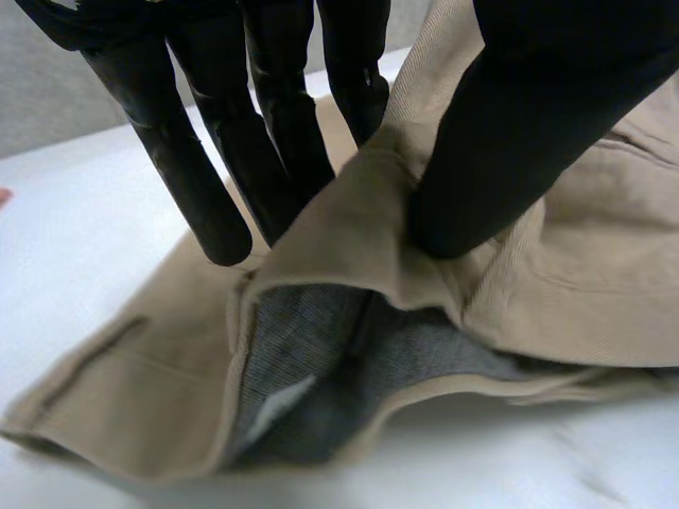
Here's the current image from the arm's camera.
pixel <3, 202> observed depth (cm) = 36.3
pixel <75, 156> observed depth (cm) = 47.9
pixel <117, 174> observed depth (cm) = 39.1
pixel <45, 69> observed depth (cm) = 53.0
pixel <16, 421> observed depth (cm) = 15.7
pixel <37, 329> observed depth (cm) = 20.3
